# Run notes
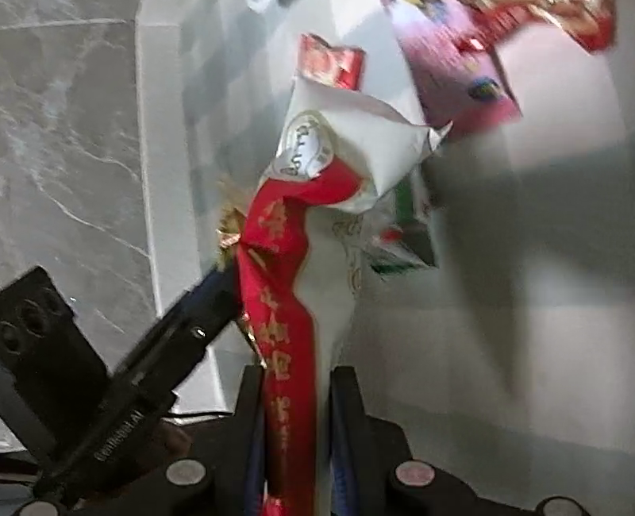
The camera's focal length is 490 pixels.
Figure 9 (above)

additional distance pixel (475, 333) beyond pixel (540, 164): 4 centimeters.
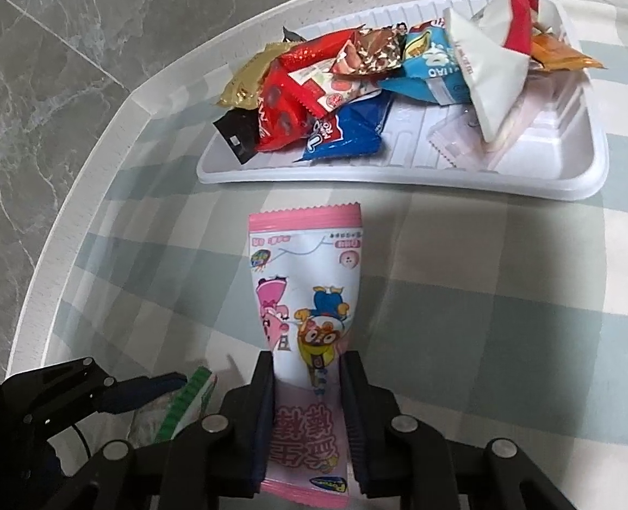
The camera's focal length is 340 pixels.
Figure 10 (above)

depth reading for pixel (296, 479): 10 centimeters.
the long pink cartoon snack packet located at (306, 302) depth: 11 centimeters.
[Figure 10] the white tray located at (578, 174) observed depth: 11 centimeters.
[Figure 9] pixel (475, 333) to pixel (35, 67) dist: 65 centimeters.
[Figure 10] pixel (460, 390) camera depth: 12 centimeters.
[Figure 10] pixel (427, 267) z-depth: 15 centimeters.
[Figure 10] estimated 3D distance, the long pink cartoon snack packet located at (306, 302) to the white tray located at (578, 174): 13 centimeters.
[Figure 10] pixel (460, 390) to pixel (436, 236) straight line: 7 centimeters.
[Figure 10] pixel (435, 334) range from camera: 14 centimeters.
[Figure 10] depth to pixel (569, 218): 12 centimeters.
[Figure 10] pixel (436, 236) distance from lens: 16 centimeters.
